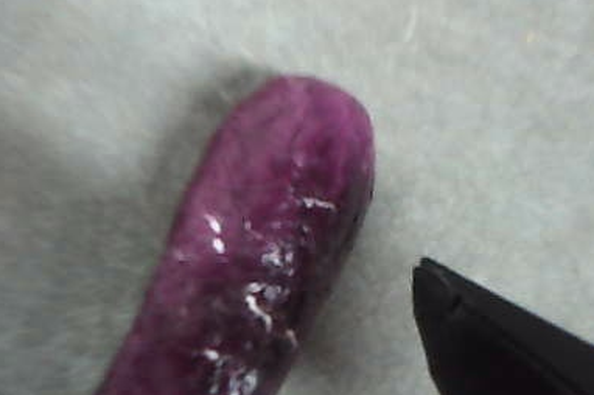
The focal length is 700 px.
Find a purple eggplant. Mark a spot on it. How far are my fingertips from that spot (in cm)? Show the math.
Where the fingertips would meet: pixel (202, 285), depth ≈ 13.3 cm
Purple eggplant: pixel (276, 202), depth ≈ 14.7 cm
Ahead = object depth - fingertip depth = 14.7 - 13.3 = 1.4 cm
Right of the fingertips ≈ 1.5 cm
Down from the fingertips ≈ -1.4 cm
Straight-line distance = √(ahead² + right² + down²) = √(1.4² + 1.5² + (-1.4)²) = 2.5 cm
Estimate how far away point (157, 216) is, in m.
0.184
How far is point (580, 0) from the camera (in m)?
0.186
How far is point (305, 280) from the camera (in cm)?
14.8
